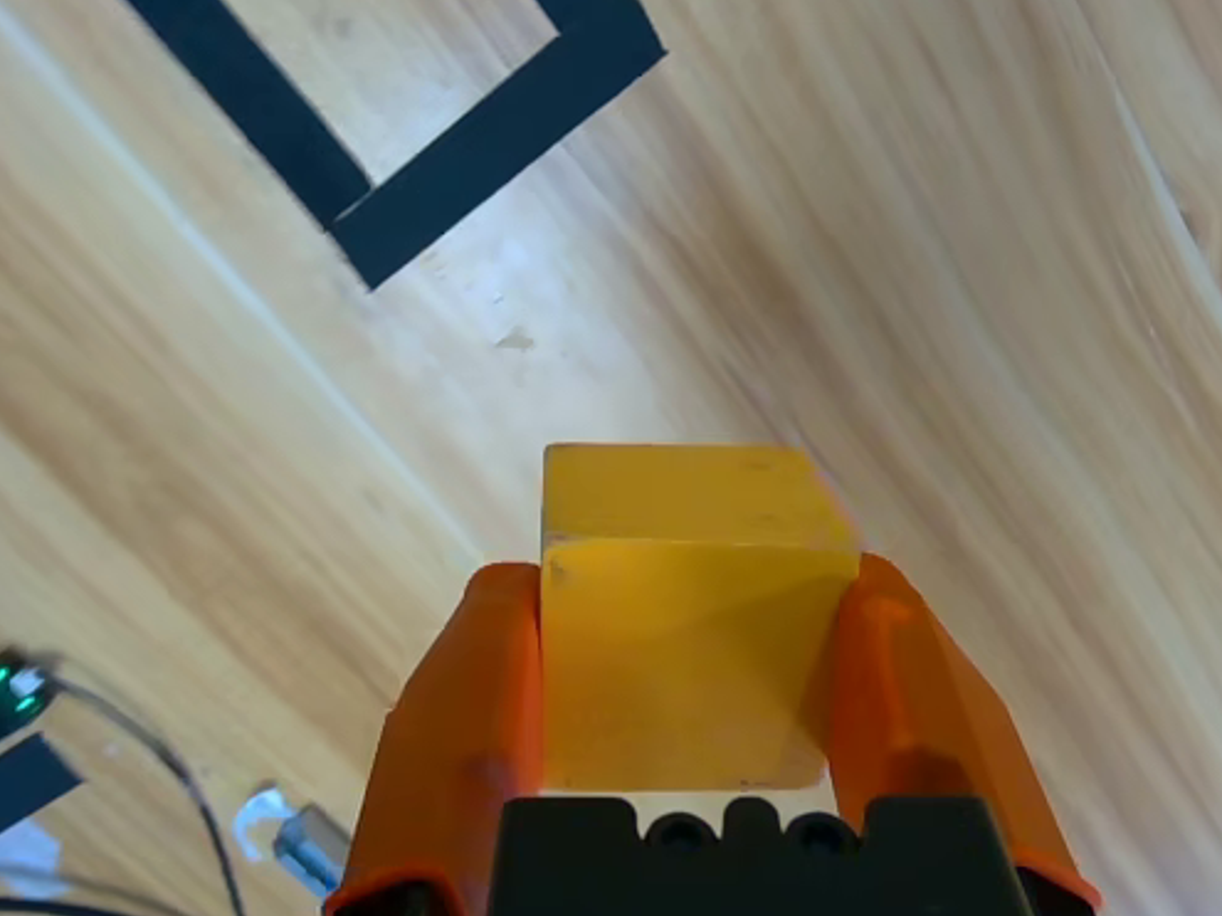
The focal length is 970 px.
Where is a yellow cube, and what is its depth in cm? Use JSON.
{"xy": [699, 561], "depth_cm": 12.5}
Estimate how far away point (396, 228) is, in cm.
26.3
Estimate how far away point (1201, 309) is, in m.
0.263
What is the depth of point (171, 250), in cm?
26.7
